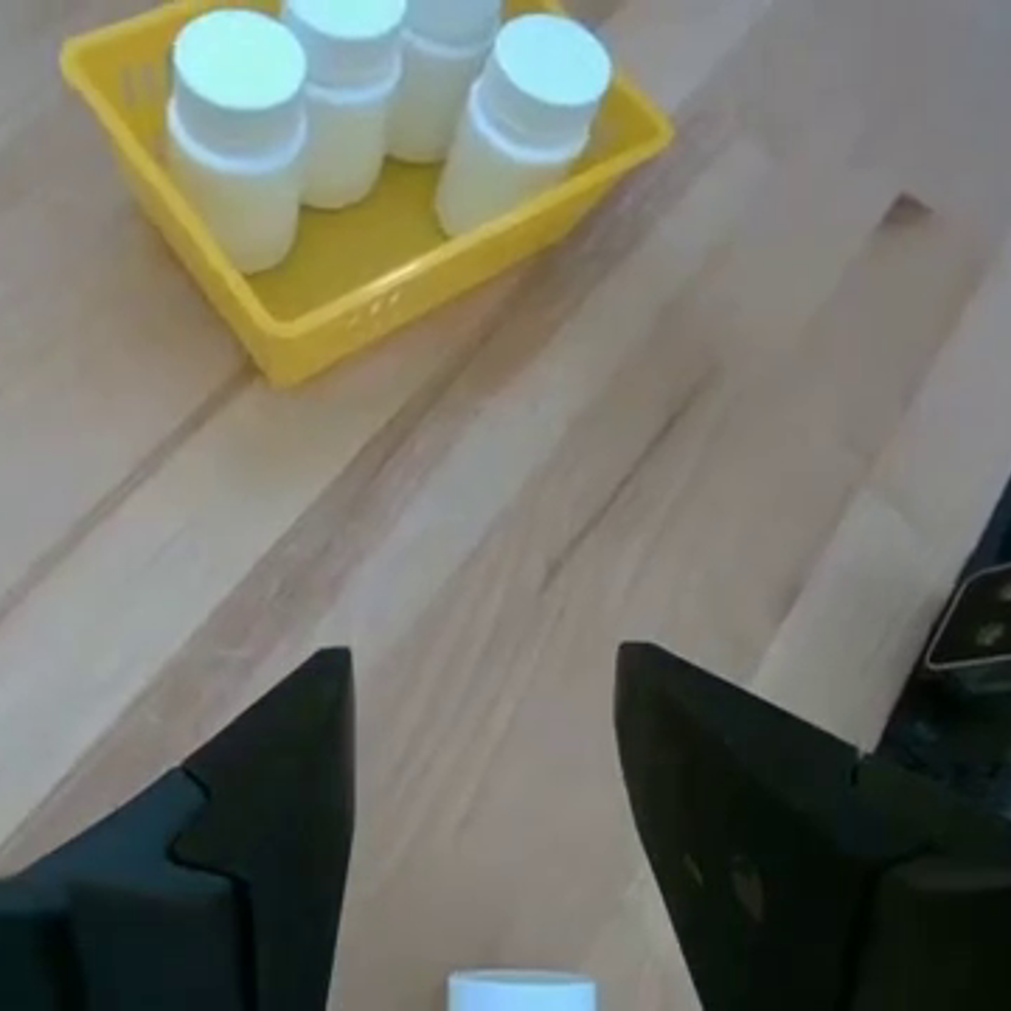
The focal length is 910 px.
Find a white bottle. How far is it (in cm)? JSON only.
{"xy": [234, 153], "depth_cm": 25.1}
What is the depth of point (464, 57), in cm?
28.4
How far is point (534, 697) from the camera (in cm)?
27.0
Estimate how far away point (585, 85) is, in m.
0.260
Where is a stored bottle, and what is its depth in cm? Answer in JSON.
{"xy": [352, 130], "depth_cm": 28.2}
